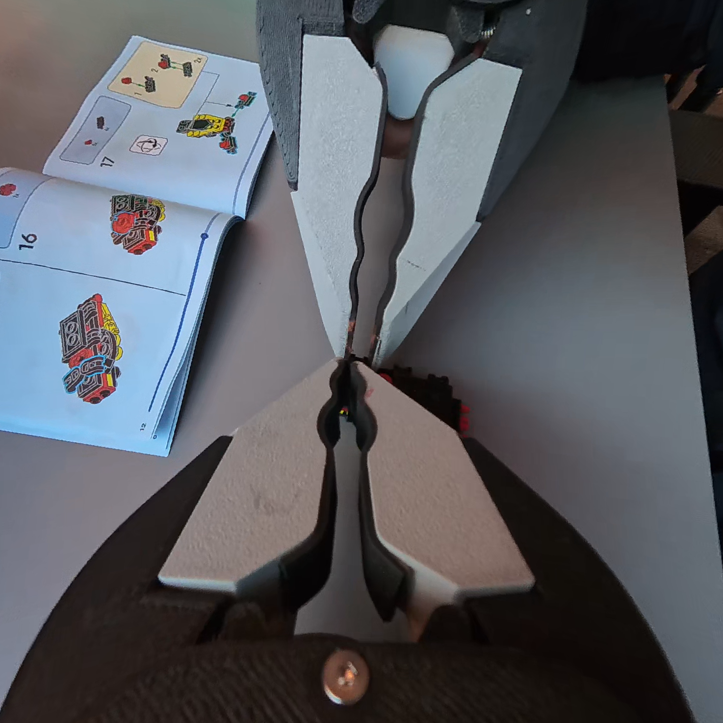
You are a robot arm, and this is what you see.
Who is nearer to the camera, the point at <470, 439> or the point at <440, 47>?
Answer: It's the point at <470, 439>.
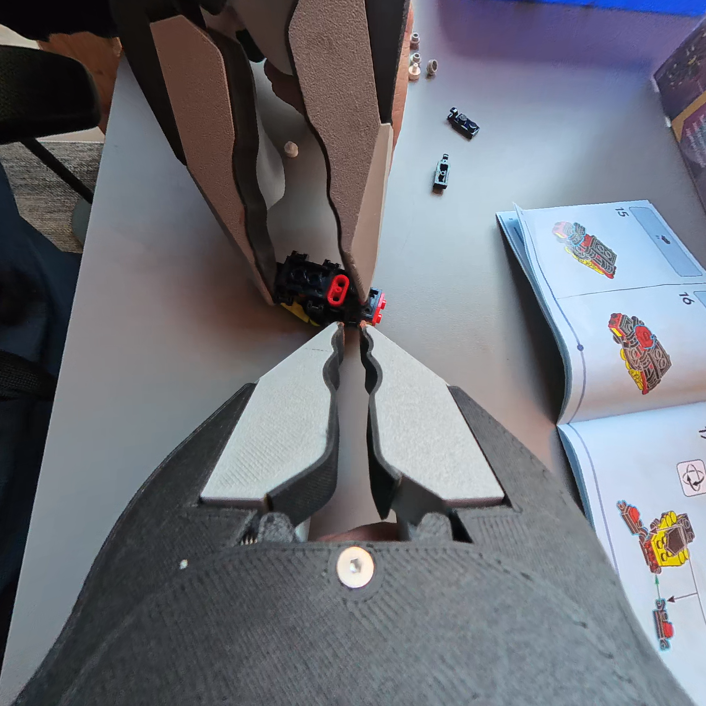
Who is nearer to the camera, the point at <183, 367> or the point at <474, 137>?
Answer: It's the point at <183, 367>.
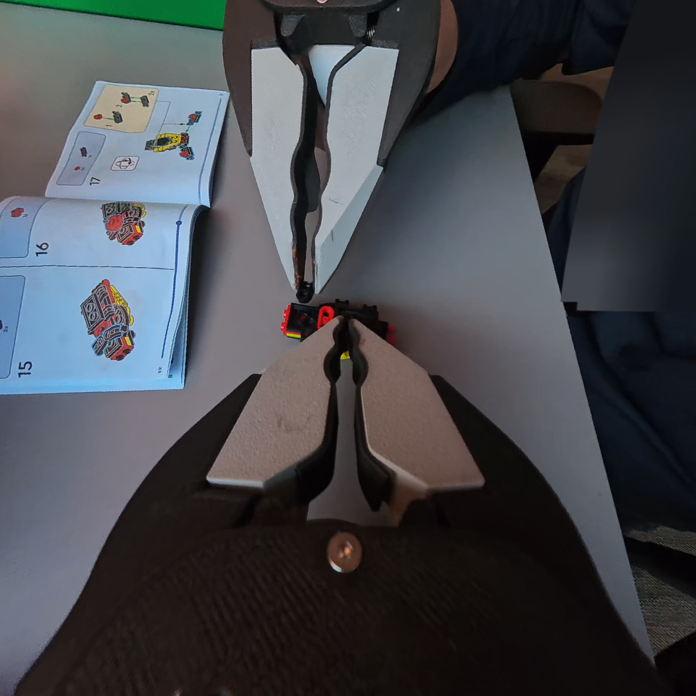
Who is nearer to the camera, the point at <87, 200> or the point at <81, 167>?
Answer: It's the point at <87, 200>.
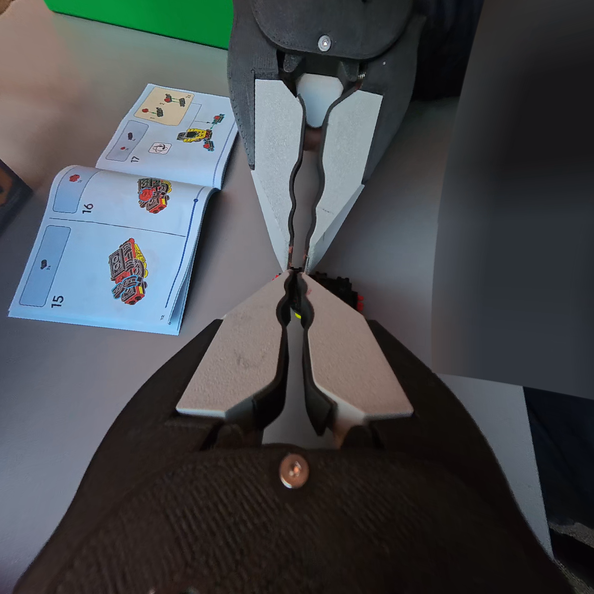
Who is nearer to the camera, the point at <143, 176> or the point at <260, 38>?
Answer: It's the point at <260, 38>.
